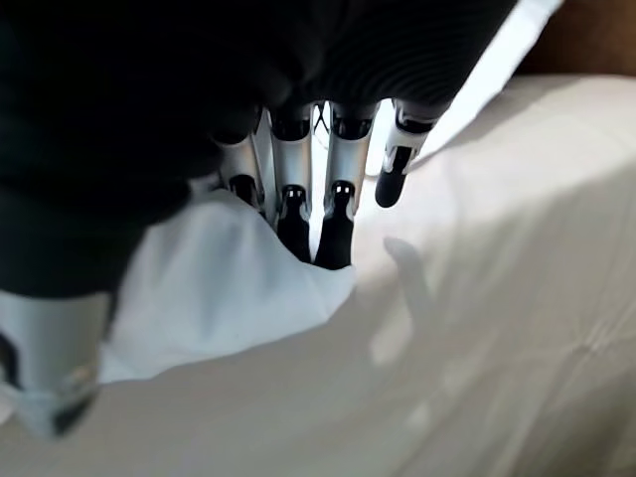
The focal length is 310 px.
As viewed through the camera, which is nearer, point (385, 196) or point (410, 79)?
point (410, 79)

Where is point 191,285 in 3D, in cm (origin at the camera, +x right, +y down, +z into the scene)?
(-3.1, 0.9, 8.6)

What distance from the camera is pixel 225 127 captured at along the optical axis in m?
0.070

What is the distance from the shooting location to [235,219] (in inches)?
3.48

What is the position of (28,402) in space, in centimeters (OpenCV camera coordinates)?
(-5.7, 3.1, 6.5)

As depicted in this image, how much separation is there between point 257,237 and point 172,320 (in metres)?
0.033

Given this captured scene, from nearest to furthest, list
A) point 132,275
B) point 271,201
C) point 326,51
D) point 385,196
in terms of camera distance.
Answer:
1. point 326,51
2. point 132,275
3. point 271,201
4. point 385,196

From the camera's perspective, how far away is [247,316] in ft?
0.313

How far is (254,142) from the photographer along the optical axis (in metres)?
0.131

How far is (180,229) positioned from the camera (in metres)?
0.083

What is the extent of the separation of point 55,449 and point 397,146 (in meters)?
0.189

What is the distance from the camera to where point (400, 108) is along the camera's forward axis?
8.2cm

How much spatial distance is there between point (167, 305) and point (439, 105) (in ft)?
0.278

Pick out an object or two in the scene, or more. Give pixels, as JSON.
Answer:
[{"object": "white cloth", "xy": [218, 289]}, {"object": "beige sheet", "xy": [496, 299]}]

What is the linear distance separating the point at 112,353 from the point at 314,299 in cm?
5.8

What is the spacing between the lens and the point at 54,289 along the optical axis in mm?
60

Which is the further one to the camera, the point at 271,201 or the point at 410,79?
the point at 271,201

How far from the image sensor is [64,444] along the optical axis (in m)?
0.133
